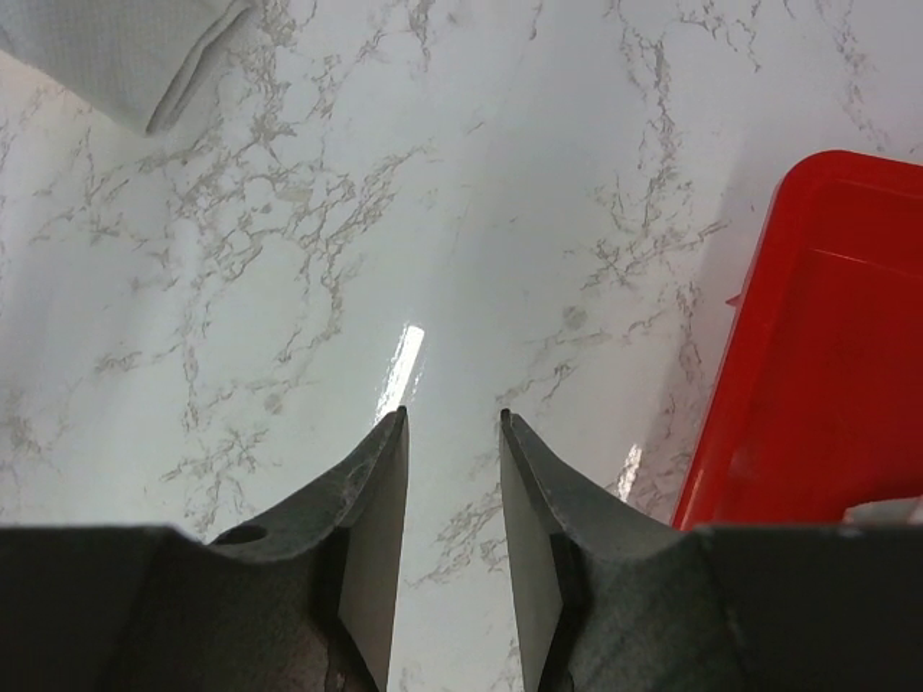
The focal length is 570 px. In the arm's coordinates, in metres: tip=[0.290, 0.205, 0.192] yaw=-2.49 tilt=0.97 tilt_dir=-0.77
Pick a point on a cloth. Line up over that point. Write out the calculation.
Cloth: at (133, 56)
Going straight down, the gripper lands at: (523, 411)
Gap right in the image: about -0.237 m
Gap up in the image: about 0.225 m
Image right, in the arm's axes = (cos(yaw), sin(yaw)) = (cos(-2.49), sin(-2.49)) = (-0.795, -0.606)
Image up, in the arm's axes = (-sin(yaw), cos(yaw)) = (0.606, -0.795)
Move = gap right * image right + gap up * image up = -0.237 * (-0.795, -0.606) + 0.225 * (0.606, -0.795) = (0.325, -0.035) m
New position = tip + move = (0.290, 0.205) + (0.325, -0.035) = (0.615, 0.170) m
Length of the move = sqrt(0.325^2 + (-0.035)^2) = 0.327 m
Lined up to begin with (within 0.02 m)? 0.327 >= 0.02, so no
